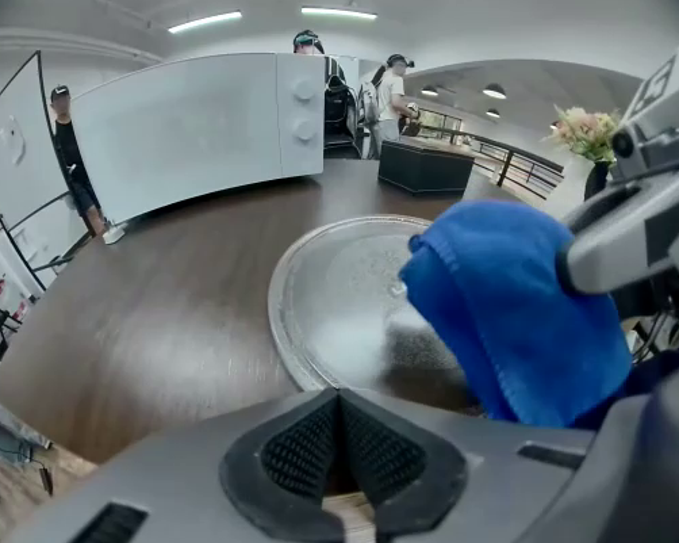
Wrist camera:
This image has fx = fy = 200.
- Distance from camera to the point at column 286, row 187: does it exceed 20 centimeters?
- yes
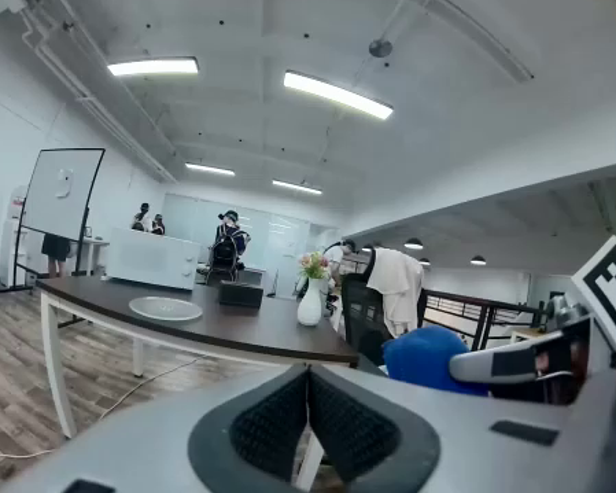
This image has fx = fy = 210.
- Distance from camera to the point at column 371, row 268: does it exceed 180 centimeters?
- no
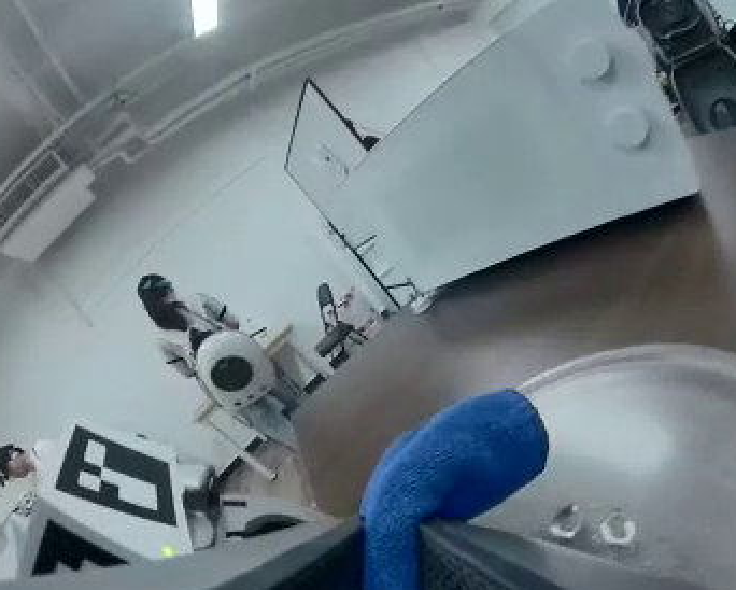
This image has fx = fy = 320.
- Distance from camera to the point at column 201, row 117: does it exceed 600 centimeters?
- no
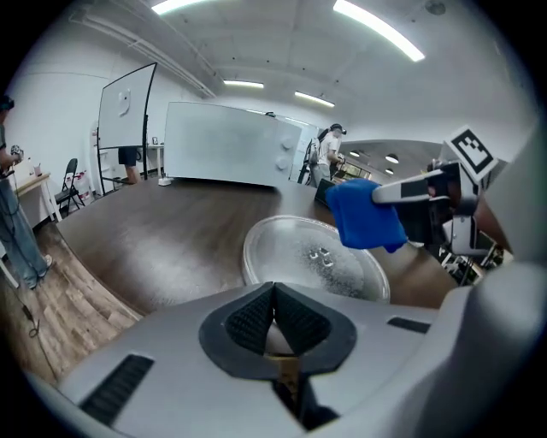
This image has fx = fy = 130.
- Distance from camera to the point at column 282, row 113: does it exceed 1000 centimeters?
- no
